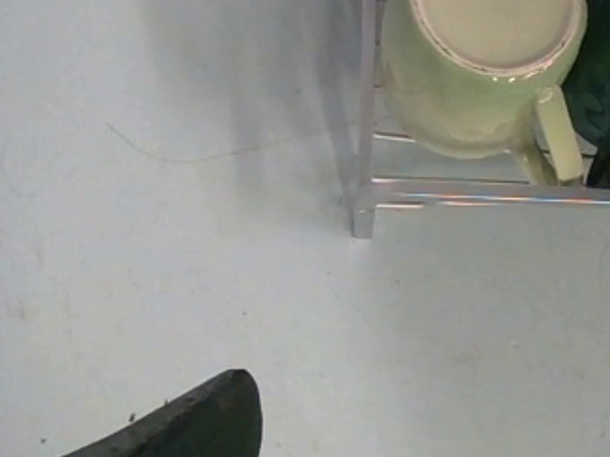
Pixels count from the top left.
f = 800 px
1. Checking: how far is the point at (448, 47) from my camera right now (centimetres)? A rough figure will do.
32
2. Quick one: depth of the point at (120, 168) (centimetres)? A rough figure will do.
46
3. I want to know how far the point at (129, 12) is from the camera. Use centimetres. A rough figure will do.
48
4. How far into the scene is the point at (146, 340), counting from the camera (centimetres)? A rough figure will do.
44
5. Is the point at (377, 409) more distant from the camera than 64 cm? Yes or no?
no
